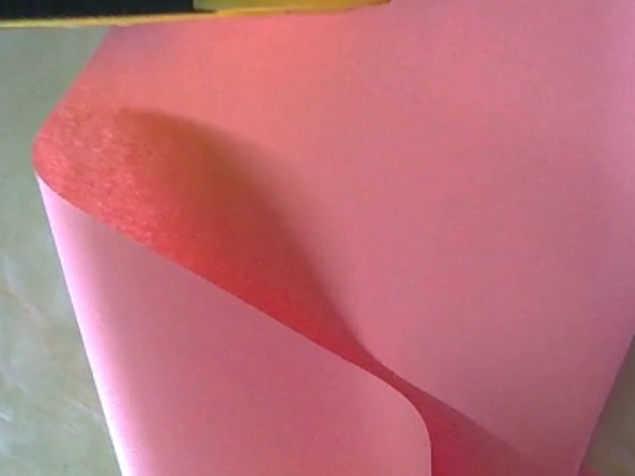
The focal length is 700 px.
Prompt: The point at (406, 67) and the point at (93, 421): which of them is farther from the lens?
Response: the point at (93, 421)

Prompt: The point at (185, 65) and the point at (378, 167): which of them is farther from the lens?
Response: the point at (185, 65)

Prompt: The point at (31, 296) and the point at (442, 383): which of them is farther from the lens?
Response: the point at (31, 296)

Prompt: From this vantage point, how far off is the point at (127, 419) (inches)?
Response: 4.9 inches

